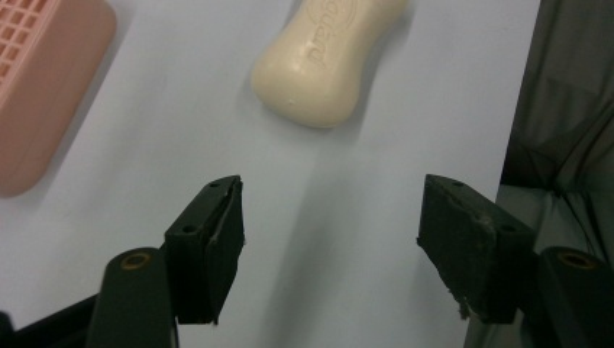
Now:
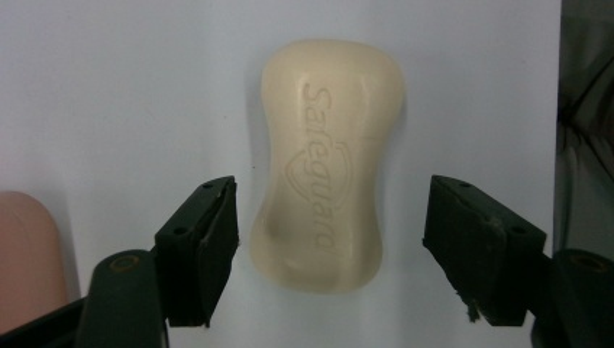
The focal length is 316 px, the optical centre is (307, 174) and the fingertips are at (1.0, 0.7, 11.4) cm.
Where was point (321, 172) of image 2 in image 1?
[332, 9]
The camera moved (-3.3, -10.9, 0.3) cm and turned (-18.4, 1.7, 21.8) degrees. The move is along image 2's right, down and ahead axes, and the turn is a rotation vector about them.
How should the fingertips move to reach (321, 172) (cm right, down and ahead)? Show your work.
In image 1: (332, 9)
Lens distortion: small
Corrected for the turn = (332, 9) rotated by (18.4, -1.7, -21.8) degrees = (225, -145)
Shift in y = -145 - 172 = -317 px
Pixels from centre = -145 - 174 = -319 px
Depth = (focal length · move down - pixels from centre · move ahead) / shift = (316 · (-10.9) - (-319) · 0.3) / (-317) = (-3444.4 - (-95.7)) / (-317) = -3348.7 / (-317) = 10.6 cm
Right of the camera = (x - centre x) · depth / focal length = (321 - 307) · 10.6 / 316 = 0.5 cm
Down from the camera = (y - centre y) · depth / focal length = (172 - 174) · 10.6 / 316 = -0.1 cm
Offset = (right, down, depth) - fingertips = (0.5, -0.1, 10.6) - (1.0, 0.7, 11.4) = (-0.5, -0.8, -0.8) cm
Is that point where the fingertips would close? maybe
